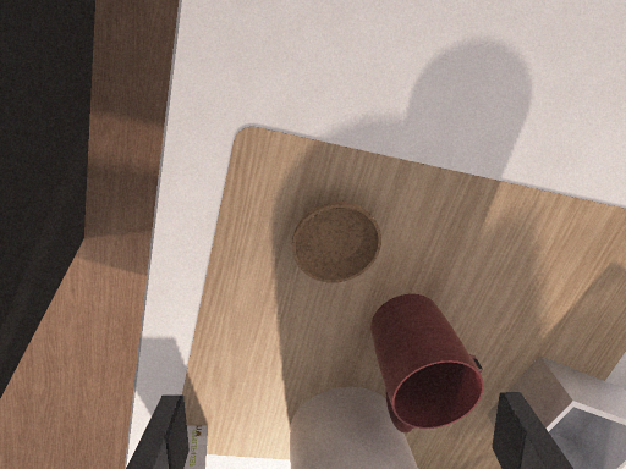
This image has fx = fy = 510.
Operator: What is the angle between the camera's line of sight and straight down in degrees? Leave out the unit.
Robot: 30
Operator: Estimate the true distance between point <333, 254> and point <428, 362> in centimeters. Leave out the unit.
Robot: 11
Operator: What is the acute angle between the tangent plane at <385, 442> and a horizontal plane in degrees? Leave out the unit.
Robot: 88
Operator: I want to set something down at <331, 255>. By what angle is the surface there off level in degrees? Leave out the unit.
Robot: 2
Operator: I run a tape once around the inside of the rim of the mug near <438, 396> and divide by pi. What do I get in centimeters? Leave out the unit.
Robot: 7
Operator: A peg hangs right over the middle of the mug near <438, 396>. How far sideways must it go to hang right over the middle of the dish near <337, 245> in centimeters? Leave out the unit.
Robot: 12
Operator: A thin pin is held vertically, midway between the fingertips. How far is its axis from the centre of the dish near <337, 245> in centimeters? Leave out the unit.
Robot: 7
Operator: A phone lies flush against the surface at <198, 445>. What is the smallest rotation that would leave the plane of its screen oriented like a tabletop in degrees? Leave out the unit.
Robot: 90
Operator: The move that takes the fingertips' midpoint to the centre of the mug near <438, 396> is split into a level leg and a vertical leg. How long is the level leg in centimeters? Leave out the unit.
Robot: 19
